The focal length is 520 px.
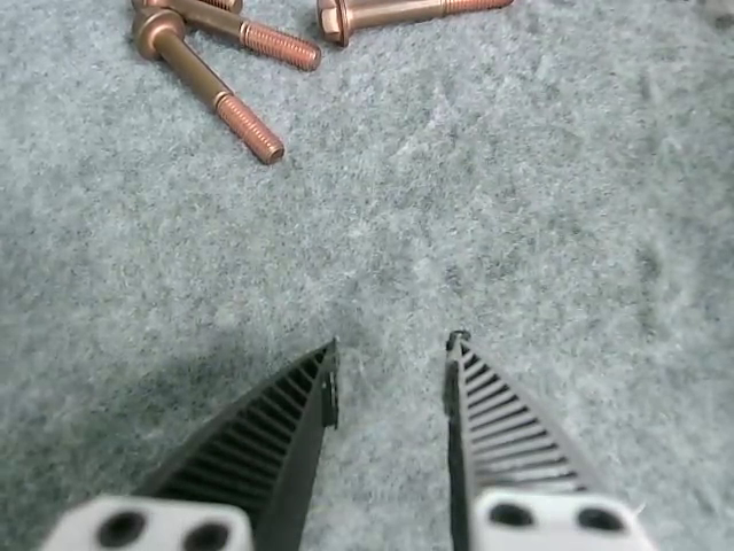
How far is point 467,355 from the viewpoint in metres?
0.120

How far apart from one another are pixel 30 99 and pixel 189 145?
0.229 feet

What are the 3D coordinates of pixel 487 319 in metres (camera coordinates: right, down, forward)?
(0.038, 0.014, 0.164)

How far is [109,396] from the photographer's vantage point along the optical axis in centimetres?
16.6

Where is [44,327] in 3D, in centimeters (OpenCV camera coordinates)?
(-10.8, 1.8, 17.4)

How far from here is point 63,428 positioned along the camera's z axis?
0.536 feet

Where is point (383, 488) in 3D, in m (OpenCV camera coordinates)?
(0.005, 0.063, 0.153)

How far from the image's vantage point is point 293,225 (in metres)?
0.178

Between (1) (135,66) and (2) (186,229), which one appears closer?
(2) (186,229)

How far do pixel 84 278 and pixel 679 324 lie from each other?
194 millimetres

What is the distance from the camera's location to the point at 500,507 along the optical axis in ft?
0.244

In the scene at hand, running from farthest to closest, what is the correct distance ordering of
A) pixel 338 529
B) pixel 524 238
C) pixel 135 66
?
pixel 135 66 > pixel 524 238 > pixel 338 529

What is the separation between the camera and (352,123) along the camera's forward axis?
18.8 centimetres

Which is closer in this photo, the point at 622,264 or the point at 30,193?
the point at 622,264

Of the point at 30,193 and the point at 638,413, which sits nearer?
the point at 638,413

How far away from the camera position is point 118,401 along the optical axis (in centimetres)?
16.5

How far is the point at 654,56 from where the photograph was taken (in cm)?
18.7

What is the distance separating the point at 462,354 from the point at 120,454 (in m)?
0.111

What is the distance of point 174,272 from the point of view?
17.6cm

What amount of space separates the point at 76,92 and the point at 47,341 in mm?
97

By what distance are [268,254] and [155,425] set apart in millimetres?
64

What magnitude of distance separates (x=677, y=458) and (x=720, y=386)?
0.084 feet

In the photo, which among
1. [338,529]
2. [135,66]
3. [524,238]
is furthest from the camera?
[135,66]
